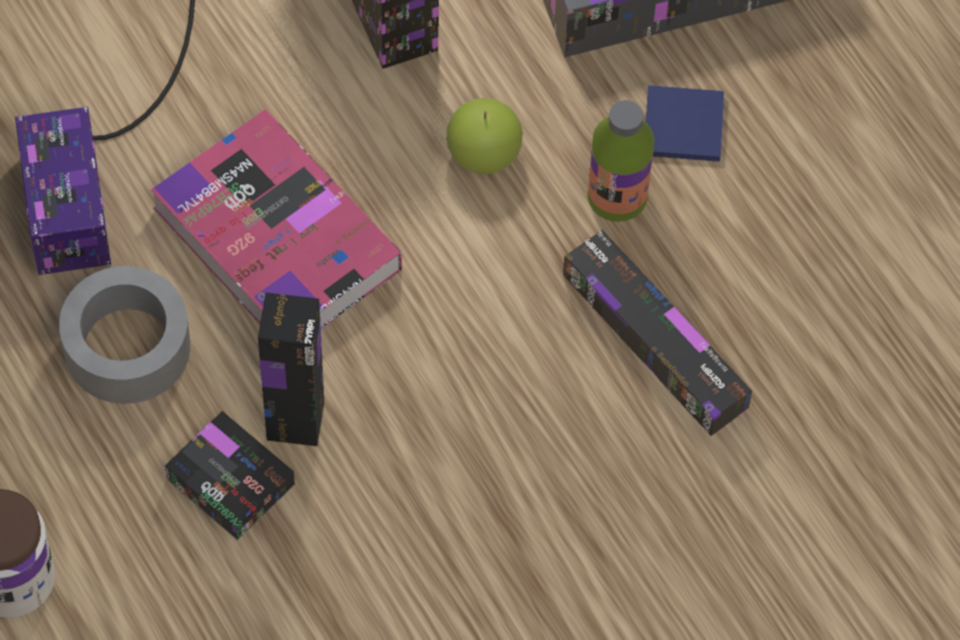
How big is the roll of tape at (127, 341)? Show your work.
Real size ≈ 12.2 cm
Edge pixels: (112, 267), (139, 401)
Size in the image = √((139 - 112)² + (401 - 267)²) = 137 px
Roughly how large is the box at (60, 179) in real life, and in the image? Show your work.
Real size ≈ 14.3 cm
Edge pixels: (51, 112), (73, 269)
Size in the image = √((73 - 51)² + (269 - 112)²) = 159 px
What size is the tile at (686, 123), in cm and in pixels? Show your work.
Real size ≈ 6.9 cm
Edge pixels: (646, 120), (721, 126)
Size in the image = √((721 - 646)² + (126 - 120)²) = 75 px
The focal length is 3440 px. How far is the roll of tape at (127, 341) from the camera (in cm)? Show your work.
Distance from the camera = focal length × real size / size in the image = 3440 × 12.2 / 137 = 306.3 cm
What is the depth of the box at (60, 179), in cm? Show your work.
Distance from the camera = focal length × real size / size in the image = 3440 × 14.3 / 159 = 309.4 cm
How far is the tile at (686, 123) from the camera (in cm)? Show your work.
Distance from the camera = focal length × real size / size in the image = 3440 × 6.9 / 75 = 316.5 cm
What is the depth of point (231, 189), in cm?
310.9
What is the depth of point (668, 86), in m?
3.207
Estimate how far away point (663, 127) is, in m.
3.176
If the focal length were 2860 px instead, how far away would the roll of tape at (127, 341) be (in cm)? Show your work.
Distance from the camera = focal length × real size / size in the image = 2860 × 12.2 / 137 = 254.7 cm
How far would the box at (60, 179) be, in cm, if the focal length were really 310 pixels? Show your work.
Distance from the camera = focal length × real size / size in the image = 310 × 14.3 / 159 = 27.9 cm
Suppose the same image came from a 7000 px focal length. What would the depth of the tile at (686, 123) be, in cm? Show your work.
Distance from the camera = focal length × real size / size in the image = 7000 × 6.9 / 75 = 644.0 cm
